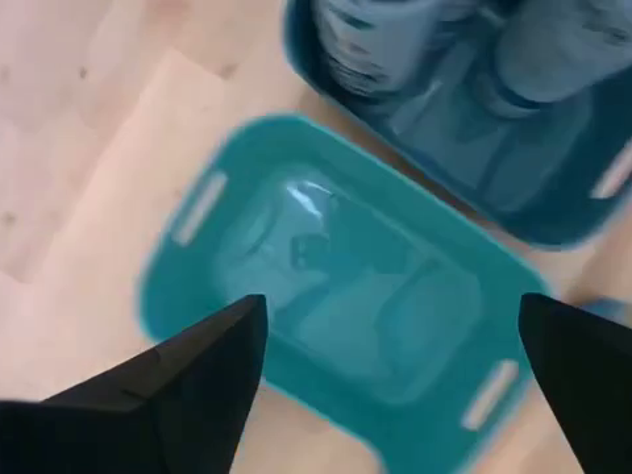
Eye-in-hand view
What's the range from the camera to pixel (x=504, y=111)?

About 26.9 cm.

What is the depth value of pixel (x=535, y=78)?

Depth: 21.2 cm.

Tell me the distance between the camera and pixel (x=15, y=274).

The depth is 31.6 cm.

Give the 3D distance separating pixel (x=102, y=24) and pixel (x=535, y=78).

Roughly 27.7 cm in a straight line.

please estimate depth for pixel (x=102, y=24)

Roughly 29.8 cm.

Please report the distance between the lens and pixel (x=540, y=206).

About 27.3 cm from the camera.

I'm checking: pixel (x=433, y=95) further than 50 cm from the camera?

No.

